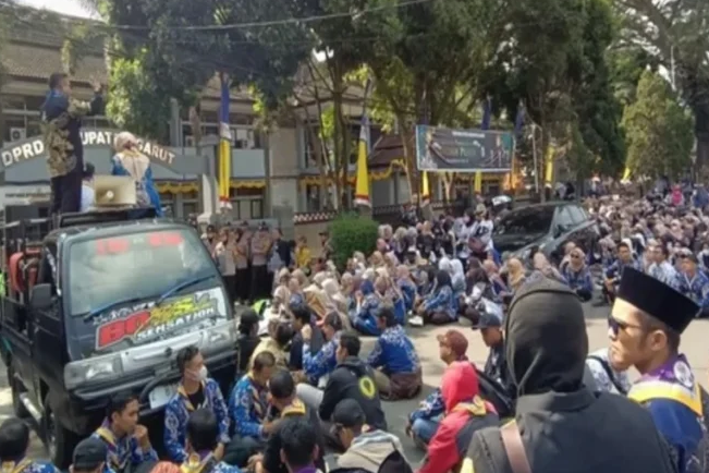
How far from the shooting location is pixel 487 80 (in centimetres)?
2211

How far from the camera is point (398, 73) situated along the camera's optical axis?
64.8ft

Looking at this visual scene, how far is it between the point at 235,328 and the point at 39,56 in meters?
19.5

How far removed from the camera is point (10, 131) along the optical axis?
20.2m

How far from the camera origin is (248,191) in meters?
26.8

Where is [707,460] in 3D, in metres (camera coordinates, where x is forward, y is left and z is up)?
(2.41, -1.22, -0.77)

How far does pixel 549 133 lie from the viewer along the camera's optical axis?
82.5ft

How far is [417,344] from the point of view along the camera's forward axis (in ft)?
33.5

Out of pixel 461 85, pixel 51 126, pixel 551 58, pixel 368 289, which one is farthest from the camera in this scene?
pixel 461 85

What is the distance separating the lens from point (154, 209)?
22.9 feet

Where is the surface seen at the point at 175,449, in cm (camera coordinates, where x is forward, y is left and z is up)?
(476, 124, -147)

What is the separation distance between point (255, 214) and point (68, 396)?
22405mm

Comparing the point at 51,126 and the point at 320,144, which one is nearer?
the point at 51,126

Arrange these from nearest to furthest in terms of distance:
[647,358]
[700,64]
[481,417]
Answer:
[647,358] < [481,417] < [700,64]

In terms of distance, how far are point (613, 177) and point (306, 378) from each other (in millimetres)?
29323

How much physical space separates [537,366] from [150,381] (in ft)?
14.6

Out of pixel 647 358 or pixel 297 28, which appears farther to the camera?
pixel 297 28

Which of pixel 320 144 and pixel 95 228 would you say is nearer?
pixel 95 228

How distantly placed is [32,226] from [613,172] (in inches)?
1130

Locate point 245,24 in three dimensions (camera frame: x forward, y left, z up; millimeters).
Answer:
(14297, 2359, 4587)

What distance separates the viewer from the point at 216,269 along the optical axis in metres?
6.48

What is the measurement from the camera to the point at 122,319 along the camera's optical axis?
5692mm

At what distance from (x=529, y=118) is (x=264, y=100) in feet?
39.7
